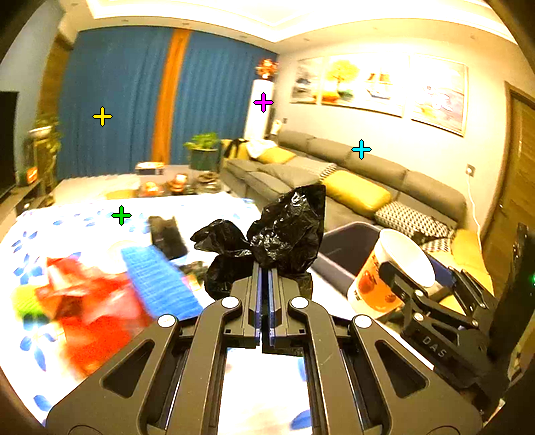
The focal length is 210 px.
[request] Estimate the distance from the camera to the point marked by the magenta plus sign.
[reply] Looking through the camera, the point marked by the magenta plus sign is about 3.05 meters away.
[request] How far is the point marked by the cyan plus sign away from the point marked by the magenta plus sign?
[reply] The straight-line distance between the point marked by the cyan plus sign and the point marked by the magenta plus sign is 1.86 meters.
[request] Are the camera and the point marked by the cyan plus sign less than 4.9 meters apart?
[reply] Yes
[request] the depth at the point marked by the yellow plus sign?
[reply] The estimated depth of the point marked by the yellow plus sign from the camera is 2.01 meters.
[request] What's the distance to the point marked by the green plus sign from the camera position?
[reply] The point marked by the green plus sign lies at roughly 0.44 meters from the camera.
